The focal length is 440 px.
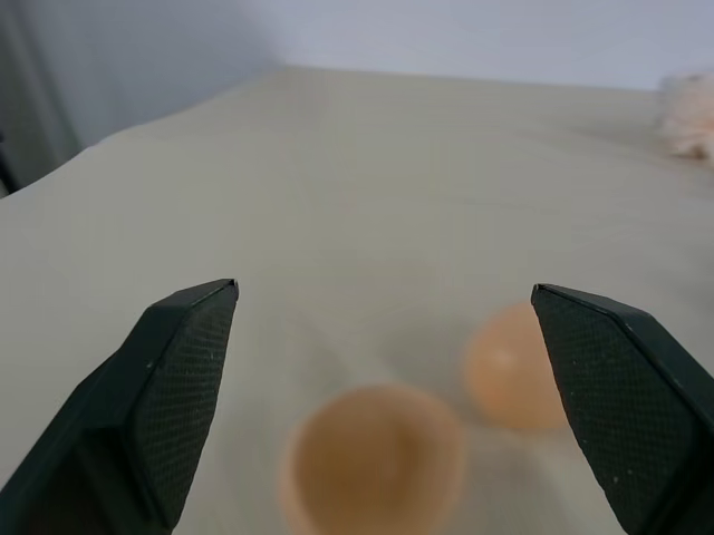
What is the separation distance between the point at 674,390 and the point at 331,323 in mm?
124

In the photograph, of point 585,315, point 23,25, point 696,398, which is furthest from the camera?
point 23,25

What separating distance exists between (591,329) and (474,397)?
0.207ft

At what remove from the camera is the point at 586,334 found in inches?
3.20

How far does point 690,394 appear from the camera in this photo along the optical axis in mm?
60

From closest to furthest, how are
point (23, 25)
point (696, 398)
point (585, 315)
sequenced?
1. point (696, 398)
2. point (585, 315)
3. point (23, 25)

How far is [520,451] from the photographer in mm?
116

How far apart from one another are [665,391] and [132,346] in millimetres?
79

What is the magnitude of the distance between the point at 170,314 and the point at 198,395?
16 mm

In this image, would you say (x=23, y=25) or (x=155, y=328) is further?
(x=23, y=25)

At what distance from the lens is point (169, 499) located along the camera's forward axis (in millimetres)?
67

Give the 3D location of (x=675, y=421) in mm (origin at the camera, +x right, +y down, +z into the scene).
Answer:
(44, 21, 61)

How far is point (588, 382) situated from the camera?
0.262 ft

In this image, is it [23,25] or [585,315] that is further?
[23,25]

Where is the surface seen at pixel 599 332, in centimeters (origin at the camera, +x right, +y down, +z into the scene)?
(4.3, 1.1, 7.7)

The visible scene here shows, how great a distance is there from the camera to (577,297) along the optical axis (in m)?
0.088

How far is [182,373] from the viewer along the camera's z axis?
7.1 centimetres

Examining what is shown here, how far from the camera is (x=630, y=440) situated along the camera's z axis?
0.225 ft

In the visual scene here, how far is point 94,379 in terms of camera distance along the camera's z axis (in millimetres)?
62

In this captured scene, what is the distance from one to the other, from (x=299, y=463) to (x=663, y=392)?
0.076 meters

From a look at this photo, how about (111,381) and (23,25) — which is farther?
(23,25)

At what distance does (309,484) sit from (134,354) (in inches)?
2.21

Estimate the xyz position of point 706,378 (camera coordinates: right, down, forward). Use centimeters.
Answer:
(5.0, 1.6, 6.3)
